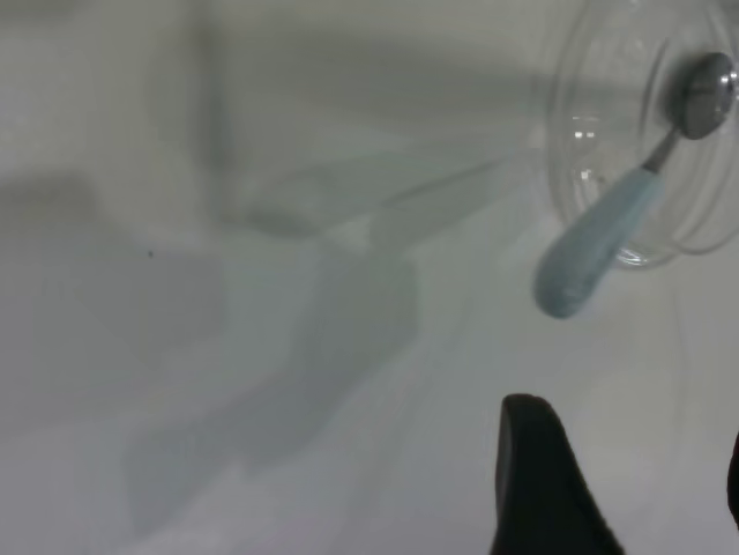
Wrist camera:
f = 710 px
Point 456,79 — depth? About 16.8 centimeters.
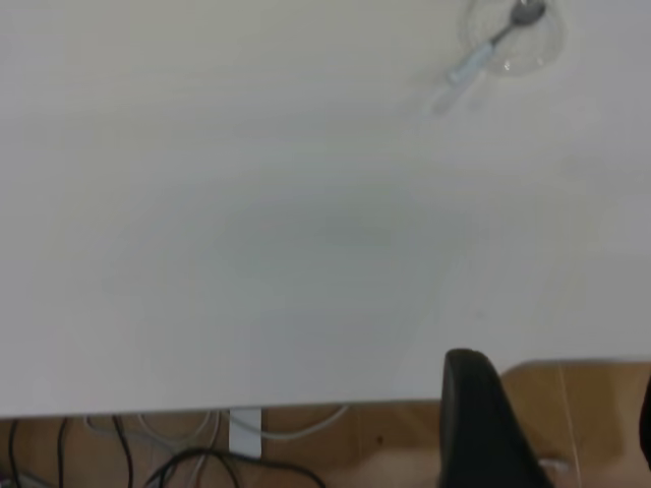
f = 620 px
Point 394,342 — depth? About 45.7 centimeters.
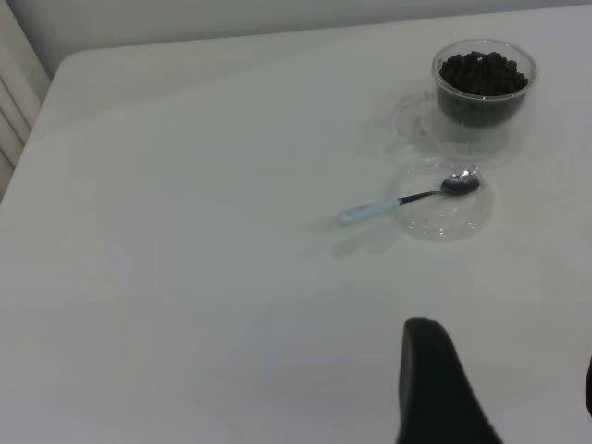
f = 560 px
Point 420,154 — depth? About 53.3 centimeters.
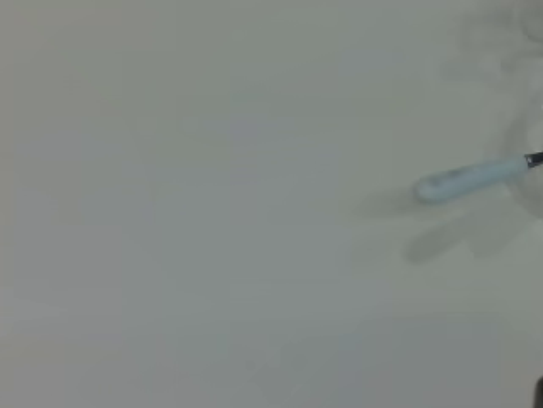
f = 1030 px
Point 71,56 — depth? About 57.9 centimeters.
